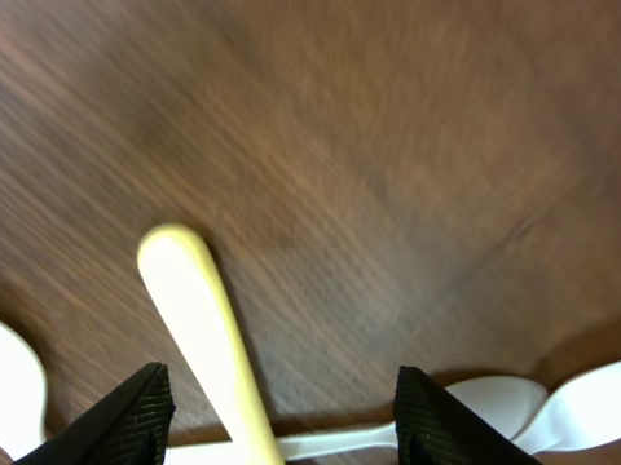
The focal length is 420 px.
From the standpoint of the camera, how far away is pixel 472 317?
6.17 inches

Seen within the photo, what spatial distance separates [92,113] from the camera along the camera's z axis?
0.116 meters

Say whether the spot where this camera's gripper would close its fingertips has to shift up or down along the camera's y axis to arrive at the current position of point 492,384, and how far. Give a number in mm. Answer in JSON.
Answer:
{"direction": "down", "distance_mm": 24}

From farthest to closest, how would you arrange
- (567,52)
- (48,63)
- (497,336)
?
(497,336)
(567,52)
(48,63)

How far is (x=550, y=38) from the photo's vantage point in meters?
0.132

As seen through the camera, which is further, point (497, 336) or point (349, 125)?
point (497, 336)

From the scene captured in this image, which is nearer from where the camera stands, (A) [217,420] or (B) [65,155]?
(B) [65,155]

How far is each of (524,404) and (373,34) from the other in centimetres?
14.6

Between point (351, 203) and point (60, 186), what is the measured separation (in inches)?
3.53

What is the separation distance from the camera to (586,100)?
0.460 ft

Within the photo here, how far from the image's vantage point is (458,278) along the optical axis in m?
0.151

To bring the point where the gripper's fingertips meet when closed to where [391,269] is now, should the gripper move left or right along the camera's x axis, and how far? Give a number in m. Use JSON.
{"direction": "right", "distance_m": 0.034}

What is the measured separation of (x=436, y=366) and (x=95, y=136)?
0.141m

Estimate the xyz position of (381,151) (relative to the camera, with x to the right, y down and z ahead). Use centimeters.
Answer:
(2.2, -2.5, 13.4)

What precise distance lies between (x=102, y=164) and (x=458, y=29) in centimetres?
11.3

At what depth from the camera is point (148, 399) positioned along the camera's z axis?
77mm

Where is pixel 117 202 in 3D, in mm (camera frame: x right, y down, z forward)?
(-59, -9, 124)

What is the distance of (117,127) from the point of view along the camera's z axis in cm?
11.9

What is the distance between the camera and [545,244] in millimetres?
153

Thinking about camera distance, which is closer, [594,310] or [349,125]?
[349,125]

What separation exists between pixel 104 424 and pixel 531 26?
15.1cm

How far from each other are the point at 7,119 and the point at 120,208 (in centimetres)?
4.0

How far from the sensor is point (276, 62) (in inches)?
4.77

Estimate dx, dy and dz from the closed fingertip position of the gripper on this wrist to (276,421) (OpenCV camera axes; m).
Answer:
(-0.006, 0.036, 0.062)

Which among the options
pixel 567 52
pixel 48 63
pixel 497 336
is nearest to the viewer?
pixel 48 63

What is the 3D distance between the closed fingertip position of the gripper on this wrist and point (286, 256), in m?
0.051

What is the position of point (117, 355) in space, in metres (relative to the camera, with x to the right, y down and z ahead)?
(-0.066, 0.042, 0.138)
